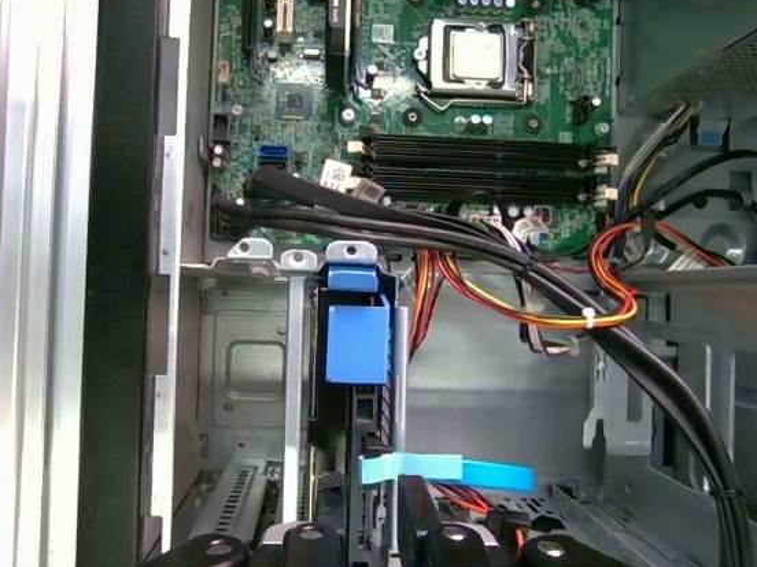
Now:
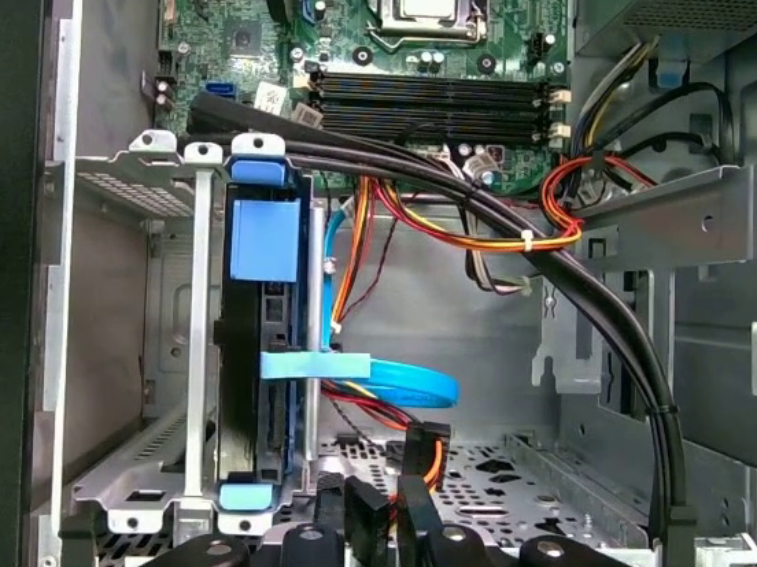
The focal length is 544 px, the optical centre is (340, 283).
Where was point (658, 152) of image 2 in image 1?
[699, 209]
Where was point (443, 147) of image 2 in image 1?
[493, 208]
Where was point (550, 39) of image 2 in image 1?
[596, 101]
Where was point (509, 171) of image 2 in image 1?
[555, 230]
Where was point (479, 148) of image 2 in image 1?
[527, 209]
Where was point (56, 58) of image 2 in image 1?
[161, 173]
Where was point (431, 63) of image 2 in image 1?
[479, 124]
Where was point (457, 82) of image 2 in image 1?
[505, 144]
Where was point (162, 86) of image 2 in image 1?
[218, 149]
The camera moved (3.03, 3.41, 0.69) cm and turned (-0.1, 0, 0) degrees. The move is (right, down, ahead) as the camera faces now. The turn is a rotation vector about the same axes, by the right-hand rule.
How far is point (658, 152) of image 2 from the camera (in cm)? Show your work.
In image 1: (699, 209)
Lens distortion: small
Corrected for the turn = (699, 209) rotated by (0.1, 0, 0) degrees = (699, 208)
Parallax in y = 208 - 152 = 56 px
Pixels from centre = 208 - 283 = -75 px
Depth = (focal length * move down - pixels from centre * move ahead) / parallax = (544 * 3.41 - (-75) * 0.69) / 56 = (1855.04 - (-51.75)) / 56 = 1906.79 / 56 = 34.0 cm
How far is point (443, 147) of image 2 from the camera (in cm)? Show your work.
In image 1: (493, 208)
Lens distortion: small
Corrected for the turn = (493, 208) rotated by (0.1, 0, 0) degrees = (493, 207)
Parallax in y = 207 - 147 = 60 px
Pixels from centre = 207 - 283 = -76 px
Depth = (focal length * move down - pixels from centre * move ahead) / parallax = (544 * 3.41 - (-76) * 0.69) / 60 = (1855.04 - (-52.44)) / 60 = 1907.48 / 60 = 31.8 cm
